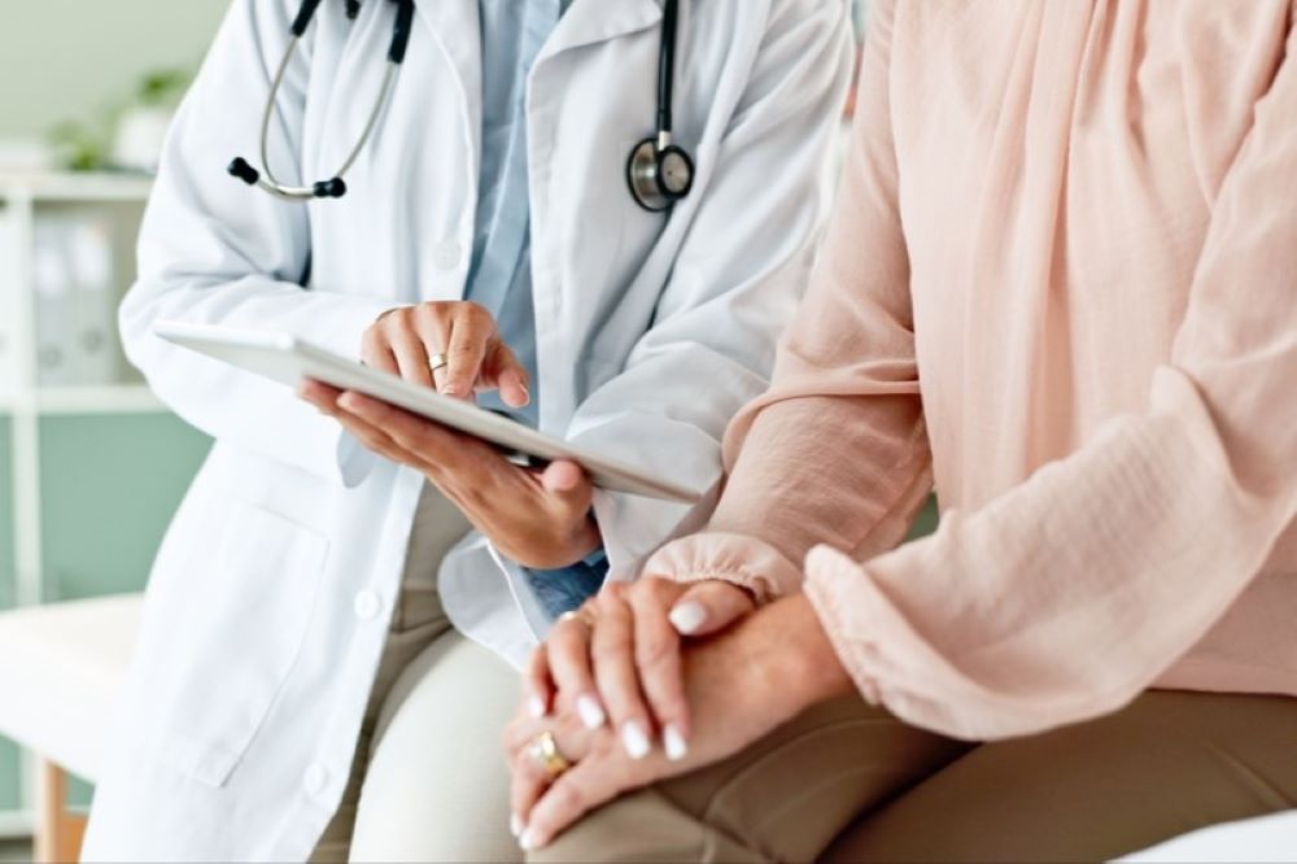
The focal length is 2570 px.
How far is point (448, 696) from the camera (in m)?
2.422
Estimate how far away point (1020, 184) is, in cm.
211.4
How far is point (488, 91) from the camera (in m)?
2.698
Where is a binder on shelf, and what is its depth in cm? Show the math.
Position in the image: (52, 301)
Opposite edges: (49, 216), (55, 385)
Span in the image = sqrt((55 - 49)^2 + (385 - 216)^2) = 169 px
Actual span: about 31.0 cm
Depth = focal length * actual span / span in the image = 2570 * 31.0 / 169 = 471.4 cm
